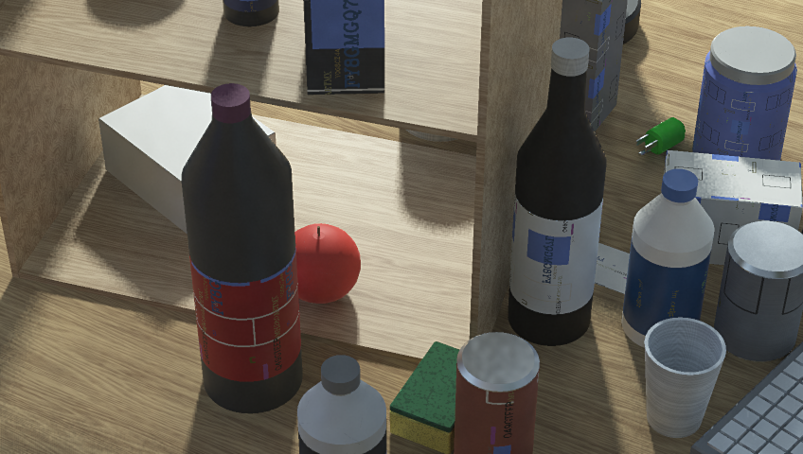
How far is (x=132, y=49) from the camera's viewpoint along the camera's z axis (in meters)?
1.421

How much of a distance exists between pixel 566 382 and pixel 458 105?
0.955 feet

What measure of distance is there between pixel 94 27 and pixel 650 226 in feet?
1.652

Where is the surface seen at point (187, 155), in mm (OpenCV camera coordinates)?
(-204, -68, 1627)

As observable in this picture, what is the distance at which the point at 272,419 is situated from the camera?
1.469 m

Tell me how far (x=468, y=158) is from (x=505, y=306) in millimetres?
213

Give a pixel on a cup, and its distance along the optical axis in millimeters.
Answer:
(677, 390), 1405 millimeters

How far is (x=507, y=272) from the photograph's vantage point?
1.573 meters

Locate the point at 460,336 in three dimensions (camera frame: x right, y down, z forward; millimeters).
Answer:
(53, 99, 1536)

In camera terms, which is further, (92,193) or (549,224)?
(92,193)

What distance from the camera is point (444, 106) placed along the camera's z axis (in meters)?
1.362

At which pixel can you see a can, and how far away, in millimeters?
[761, 291], 1462 millimeters

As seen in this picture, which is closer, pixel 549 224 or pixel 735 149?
pixel 549 224

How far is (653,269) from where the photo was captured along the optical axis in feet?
4.830

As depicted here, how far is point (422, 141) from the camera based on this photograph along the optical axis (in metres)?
1.761

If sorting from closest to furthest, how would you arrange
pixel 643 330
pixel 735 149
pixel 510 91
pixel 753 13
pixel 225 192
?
pixel 225 192, pixel 510 91, pixel 643 330, pixel 735 149, pixel 753 13

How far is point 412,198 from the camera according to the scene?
168.2cm

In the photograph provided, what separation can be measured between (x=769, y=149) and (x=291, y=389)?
21.62 inches

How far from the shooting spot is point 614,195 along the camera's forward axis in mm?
1696
